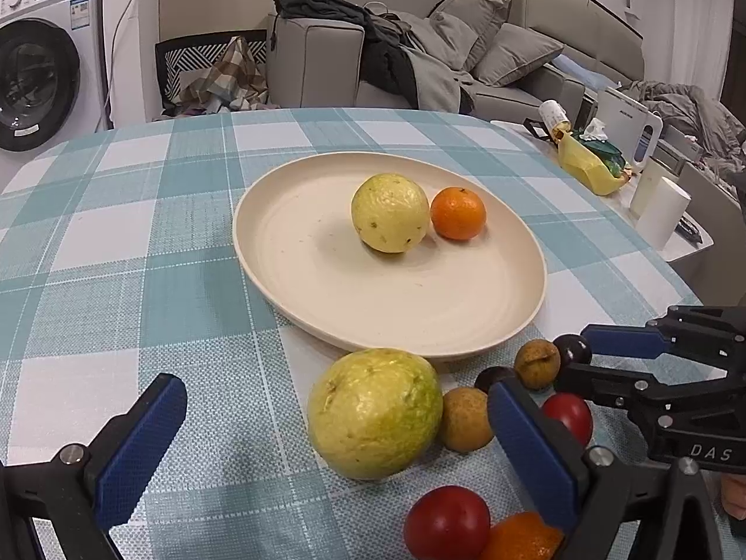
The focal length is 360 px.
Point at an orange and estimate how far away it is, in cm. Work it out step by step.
Pixel: (458, 213)
Opposite edges: (458, 186), (458, 242)
Span in the image = 242 - 186 = 56 px
Physical span ~ 3.9 cm
Depth = focal length * physical span / span in the image = 360 * 3.9 / 56 = 25.1 cm
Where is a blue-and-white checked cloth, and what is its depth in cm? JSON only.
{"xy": [111, 269], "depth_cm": 19.8}
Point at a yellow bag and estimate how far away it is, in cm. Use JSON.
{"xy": [588, 163], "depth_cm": 56.8}
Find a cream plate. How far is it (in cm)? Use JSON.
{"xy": [323, 280], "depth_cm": 20.5}
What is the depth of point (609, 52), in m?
1.746
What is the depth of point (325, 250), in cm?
22.5
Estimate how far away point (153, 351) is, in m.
0.161
